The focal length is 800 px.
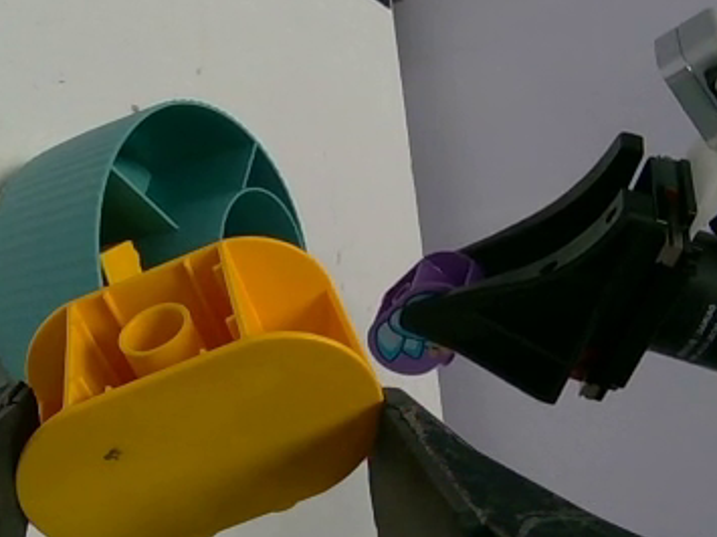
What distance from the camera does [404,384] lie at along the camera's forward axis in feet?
2.351

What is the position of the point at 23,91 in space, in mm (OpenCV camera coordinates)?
(-166, -89, 379)

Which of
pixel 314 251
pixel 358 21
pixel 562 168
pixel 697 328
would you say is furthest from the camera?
pixel 562 168

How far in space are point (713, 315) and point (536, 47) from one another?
524 mm

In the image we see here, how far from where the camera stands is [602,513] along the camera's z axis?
75.8 centimetres

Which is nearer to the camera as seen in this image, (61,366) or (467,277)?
(61,366)

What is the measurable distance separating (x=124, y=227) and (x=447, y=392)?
558 millimetres

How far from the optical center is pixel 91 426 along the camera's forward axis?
0.390 feet

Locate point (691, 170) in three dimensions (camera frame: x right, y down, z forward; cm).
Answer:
(13.0, -3.8, 34.0)

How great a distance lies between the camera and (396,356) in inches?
16.00

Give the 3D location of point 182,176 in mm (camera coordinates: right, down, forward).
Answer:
(-89, -47, 397)

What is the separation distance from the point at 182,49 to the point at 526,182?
416 millimetres

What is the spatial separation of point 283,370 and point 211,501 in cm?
2.9

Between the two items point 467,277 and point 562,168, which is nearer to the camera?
point 467,277

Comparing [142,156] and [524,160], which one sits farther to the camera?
[524,160]

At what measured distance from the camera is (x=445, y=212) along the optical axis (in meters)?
0.846

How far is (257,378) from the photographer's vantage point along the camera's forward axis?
0.123m

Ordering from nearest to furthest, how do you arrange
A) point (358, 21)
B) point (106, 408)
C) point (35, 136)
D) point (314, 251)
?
point (106, 408) → point (35, 136) → point (314, 251) → point (358, 21)

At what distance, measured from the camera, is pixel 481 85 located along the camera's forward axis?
2.743ft

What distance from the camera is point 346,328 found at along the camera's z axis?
0.456 feet

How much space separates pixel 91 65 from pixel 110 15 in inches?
1.50

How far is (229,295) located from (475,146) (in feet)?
2.389

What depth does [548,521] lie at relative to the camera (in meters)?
0.086
